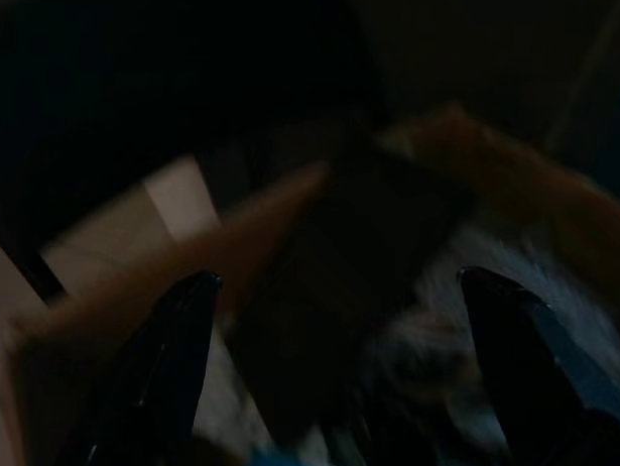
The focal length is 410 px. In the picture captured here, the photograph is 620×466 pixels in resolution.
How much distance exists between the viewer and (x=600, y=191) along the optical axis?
340 mm

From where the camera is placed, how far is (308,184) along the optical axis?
1.155ft

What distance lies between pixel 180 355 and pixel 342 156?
0.28 metres

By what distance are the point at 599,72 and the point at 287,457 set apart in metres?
0.49

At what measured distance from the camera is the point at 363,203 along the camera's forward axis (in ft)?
0.99

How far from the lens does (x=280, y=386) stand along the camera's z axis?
0.30m

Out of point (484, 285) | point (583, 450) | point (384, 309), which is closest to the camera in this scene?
point (583, 450)

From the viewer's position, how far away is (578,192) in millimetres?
351

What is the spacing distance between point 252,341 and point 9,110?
0.893 ft

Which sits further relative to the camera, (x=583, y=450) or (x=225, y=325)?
(x=225, y=325)

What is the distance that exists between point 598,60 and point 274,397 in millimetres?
466

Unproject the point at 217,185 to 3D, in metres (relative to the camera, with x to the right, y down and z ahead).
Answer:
(-0.172, -0.089, 0.769)

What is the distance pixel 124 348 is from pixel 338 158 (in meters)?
0.28

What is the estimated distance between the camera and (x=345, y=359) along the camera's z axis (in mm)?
272

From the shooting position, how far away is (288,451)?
0.983 ft

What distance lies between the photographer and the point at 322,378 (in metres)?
0.28

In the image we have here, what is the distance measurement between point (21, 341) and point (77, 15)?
26.6 cm

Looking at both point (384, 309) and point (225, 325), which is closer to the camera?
point (384, 309)

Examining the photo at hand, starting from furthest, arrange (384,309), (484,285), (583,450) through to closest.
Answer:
1. (384,309)
2. (484,285)
3. (583,450)

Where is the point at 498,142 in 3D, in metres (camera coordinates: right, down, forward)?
(0.181, -0.087, 0.395)

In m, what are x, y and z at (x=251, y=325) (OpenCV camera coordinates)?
(-0.049, 0.078, 0.349)

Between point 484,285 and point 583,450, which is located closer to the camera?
point 583,450

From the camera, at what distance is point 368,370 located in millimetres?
319
